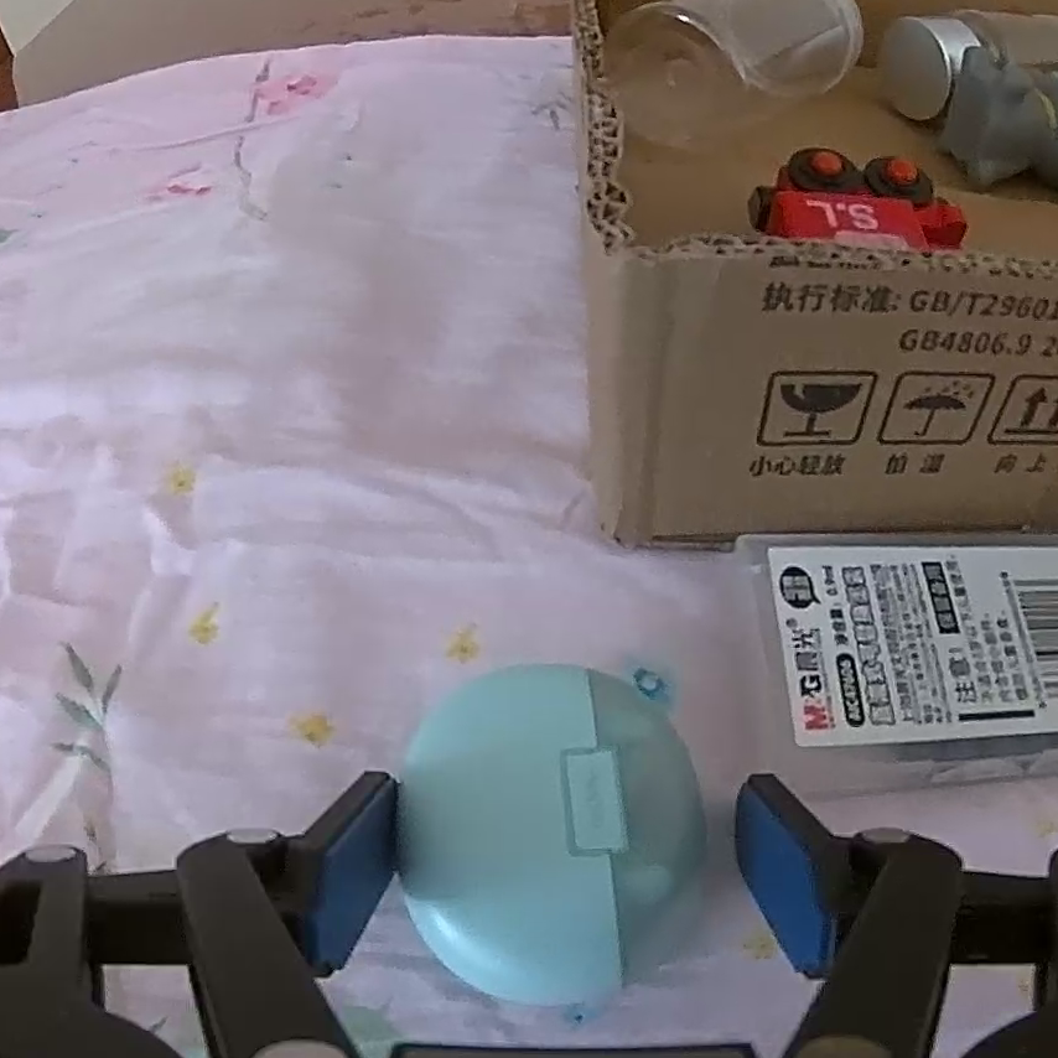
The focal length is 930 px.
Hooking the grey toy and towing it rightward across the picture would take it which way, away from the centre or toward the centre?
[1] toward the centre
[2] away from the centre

[2] away from the centre

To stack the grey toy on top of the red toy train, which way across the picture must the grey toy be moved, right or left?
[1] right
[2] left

[2] left

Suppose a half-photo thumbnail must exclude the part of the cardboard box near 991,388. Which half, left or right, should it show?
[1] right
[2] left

[2] left

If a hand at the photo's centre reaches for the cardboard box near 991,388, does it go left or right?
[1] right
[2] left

[1] right

